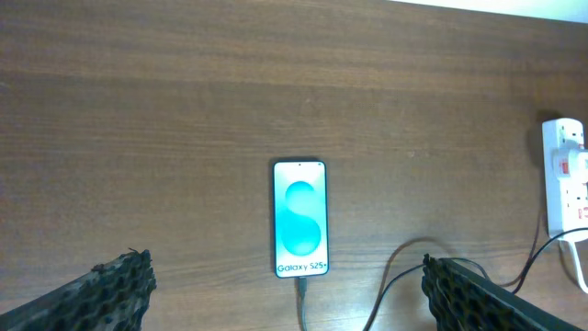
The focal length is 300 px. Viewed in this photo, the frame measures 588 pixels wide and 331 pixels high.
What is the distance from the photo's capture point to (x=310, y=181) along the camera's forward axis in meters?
0.419

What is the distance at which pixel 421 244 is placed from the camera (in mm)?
460

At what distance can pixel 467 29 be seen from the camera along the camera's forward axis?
1.665ft

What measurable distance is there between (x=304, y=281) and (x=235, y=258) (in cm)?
10.1

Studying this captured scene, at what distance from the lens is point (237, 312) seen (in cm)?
39.6

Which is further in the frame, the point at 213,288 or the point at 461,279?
the point at 213,288

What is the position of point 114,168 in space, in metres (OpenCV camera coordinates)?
(-0.229, 0.003, 0.377)

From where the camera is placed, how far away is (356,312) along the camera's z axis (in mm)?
430

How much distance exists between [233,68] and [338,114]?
0.165 meters

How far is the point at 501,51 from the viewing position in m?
0.520

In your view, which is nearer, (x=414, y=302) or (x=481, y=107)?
(x=414, y=302)

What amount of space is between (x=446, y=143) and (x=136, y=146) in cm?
46.1

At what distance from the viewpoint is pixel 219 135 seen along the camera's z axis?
1.335ft

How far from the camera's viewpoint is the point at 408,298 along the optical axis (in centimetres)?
44.9

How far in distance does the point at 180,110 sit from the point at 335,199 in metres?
0.248

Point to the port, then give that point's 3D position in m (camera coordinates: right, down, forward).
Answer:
(300,281), at (0.008, 0.161, 0.415)

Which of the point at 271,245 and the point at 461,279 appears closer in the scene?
the point at 461,279

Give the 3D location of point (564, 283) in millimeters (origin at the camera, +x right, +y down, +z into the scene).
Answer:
(468, 203, 513)
